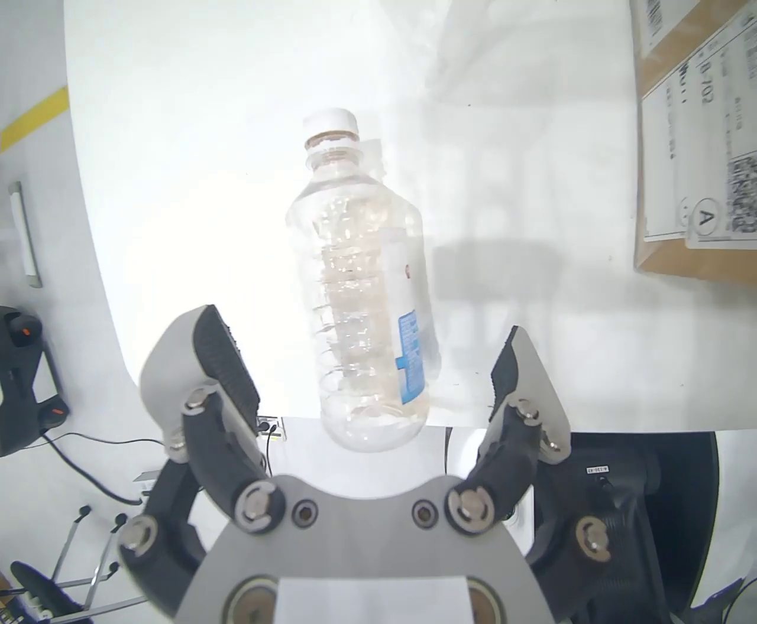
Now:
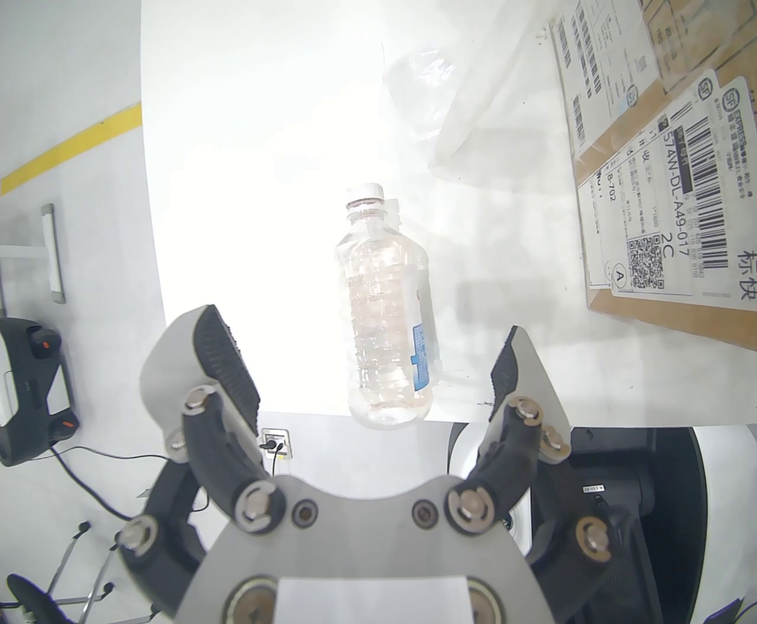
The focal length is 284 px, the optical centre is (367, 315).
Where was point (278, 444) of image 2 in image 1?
[271, 426]
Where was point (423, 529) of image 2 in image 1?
on the gripper
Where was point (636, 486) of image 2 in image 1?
[642, 466]
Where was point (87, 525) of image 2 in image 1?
[88, 508]
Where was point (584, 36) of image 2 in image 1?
out of view
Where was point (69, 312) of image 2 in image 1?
[47, 296]
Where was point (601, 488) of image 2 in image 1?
[605, 469]
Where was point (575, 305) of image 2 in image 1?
[617, 269]
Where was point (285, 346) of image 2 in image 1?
[247, 332]
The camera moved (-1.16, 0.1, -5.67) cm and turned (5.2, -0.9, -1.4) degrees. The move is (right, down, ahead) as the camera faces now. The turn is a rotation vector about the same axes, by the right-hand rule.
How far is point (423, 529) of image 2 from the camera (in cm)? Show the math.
Same point in image 1: it moves with the camera, so can't triangulate
Estimated depth ≈ 5.5 cm
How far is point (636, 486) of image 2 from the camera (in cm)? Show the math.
Same point in image 1: (642, 466)
Lens distortion: too large to triangulate
Estimated depth ≈ 49.2 cm
